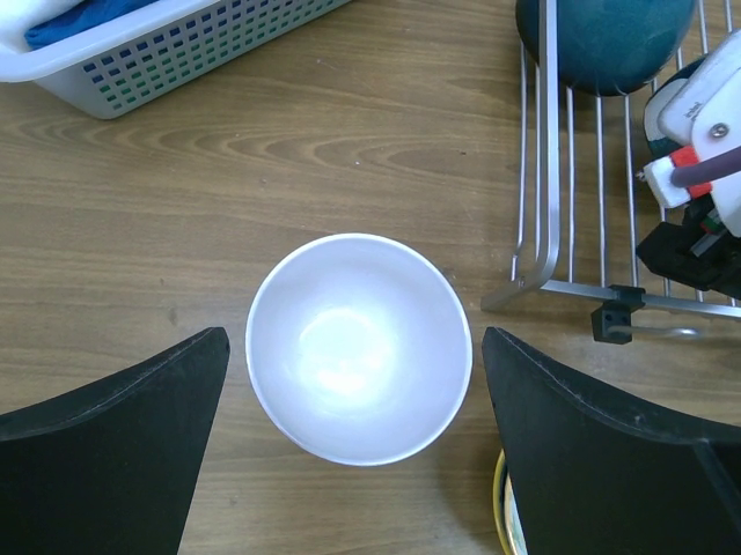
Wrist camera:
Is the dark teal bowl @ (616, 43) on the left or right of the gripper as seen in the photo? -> Right.
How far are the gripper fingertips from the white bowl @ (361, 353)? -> ~14.0 cm.
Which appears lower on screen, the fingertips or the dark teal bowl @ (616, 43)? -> The fingertips.
